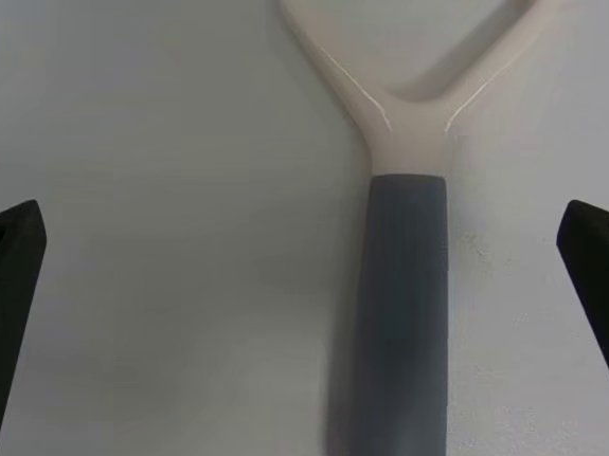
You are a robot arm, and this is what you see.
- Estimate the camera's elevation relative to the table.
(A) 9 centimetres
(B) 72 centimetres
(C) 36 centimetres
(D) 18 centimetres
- D
